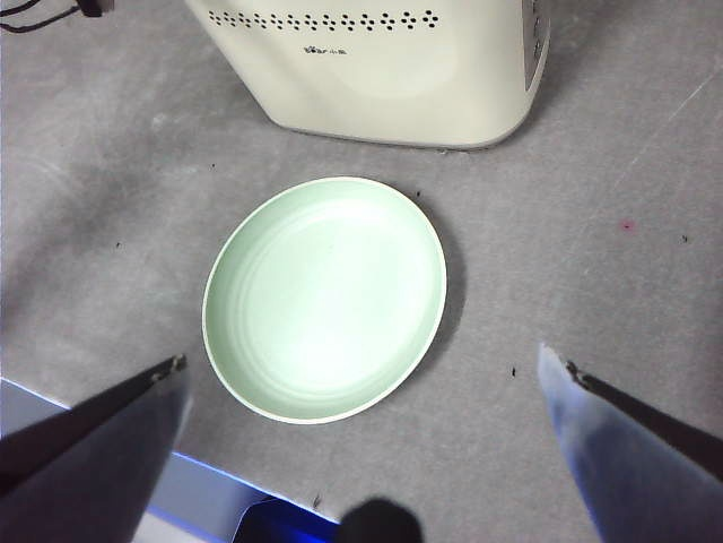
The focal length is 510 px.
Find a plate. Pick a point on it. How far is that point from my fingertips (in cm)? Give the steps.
Where the fingertips would meet: at (370, 368), depth ≈ 13.4 cm
Plate: at (324, 300), depth ≈ 41.0 cm
Ahead = object depth - fingertip depth = 41.0 - 13.4 = 27.6 cm
Right of the fingertips ≈ -3.7 cm
Down from the fingertips ≈ -0.1 cm
Distance = √(ahead² + right² + down²) = √(27.6² + (-3.7)² + (-0.1)²) = 27.8 cm
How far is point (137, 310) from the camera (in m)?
0.464
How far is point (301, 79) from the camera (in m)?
0.389
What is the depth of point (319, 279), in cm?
41.9
